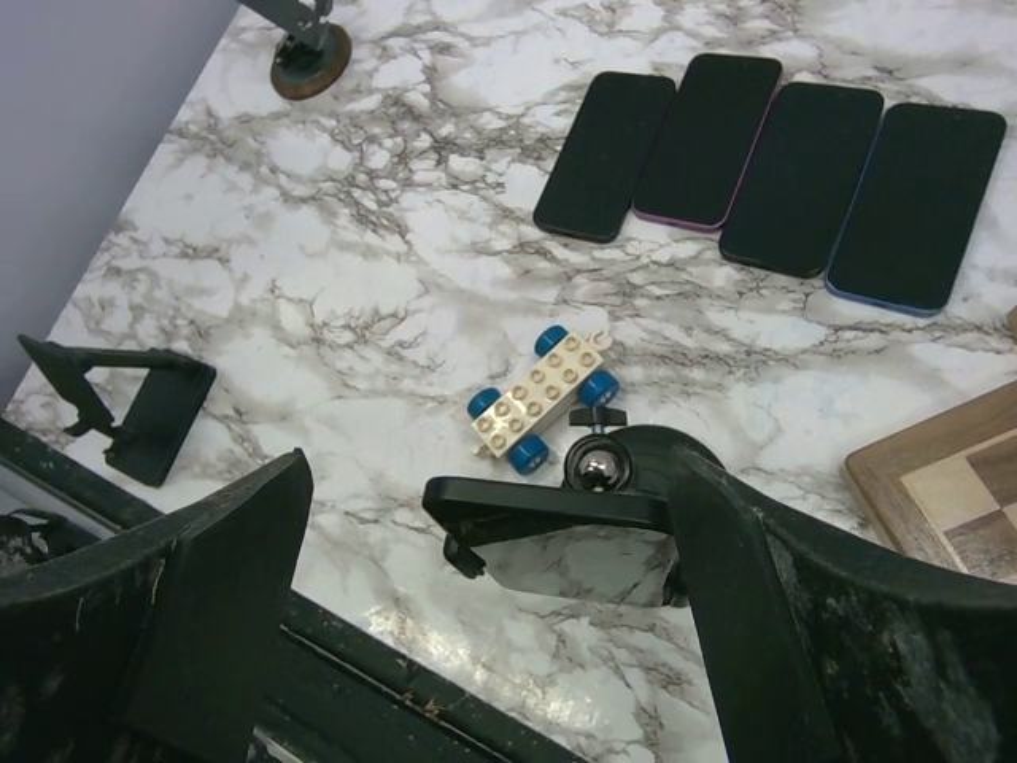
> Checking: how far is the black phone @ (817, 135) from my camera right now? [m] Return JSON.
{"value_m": 0.43}
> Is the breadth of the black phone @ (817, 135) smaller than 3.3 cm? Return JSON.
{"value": false}
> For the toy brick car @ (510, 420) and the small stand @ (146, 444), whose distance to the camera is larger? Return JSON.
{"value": "small stand"}
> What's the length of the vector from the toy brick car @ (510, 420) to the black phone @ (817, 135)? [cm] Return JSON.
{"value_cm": 29}
